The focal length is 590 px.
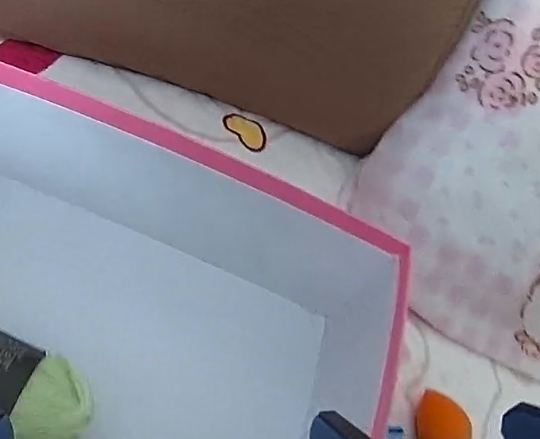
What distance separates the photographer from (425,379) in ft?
1.443

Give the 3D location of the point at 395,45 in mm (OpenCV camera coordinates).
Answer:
(99, -133, 438)

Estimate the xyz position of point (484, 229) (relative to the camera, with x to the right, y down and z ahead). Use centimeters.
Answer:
(16.4, 0.5, 43.2)

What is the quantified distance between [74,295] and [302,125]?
0.805 ft

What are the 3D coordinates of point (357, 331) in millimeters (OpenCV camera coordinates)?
(57, 70, 374)

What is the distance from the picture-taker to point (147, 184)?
370 mm

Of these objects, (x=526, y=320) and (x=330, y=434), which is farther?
(x=526, y=320)

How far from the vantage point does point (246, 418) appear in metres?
0.370

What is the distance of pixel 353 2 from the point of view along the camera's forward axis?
416mm

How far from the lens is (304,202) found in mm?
352

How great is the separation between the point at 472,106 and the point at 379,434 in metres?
0.269

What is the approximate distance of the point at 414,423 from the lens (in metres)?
0.415

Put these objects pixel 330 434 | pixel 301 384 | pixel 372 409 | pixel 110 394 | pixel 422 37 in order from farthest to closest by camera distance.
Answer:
1. pixel 422 37
2. pixel 301 384
3. pixel 110 394
4. pixel 372 409
5. pixel 330 434

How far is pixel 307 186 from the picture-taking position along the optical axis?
496 mm

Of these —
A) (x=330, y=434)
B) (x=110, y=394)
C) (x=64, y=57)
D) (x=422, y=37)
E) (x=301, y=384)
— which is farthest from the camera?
(x=64, y=57)

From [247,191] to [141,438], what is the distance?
0.162 m

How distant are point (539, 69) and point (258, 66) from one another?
0.221 meters

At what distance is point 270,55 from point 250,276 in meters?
0.171

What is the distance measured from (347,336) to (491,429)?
6.60 inches

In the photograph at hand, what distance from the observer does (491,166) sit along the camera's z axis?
1.414 ft

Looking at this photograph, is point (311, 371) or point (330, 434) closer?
point (330, 434)

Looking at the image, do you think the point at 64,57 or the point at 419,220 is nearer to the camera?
the point at 419,220

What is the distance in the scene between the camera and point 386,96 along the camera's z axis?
0.470 meters
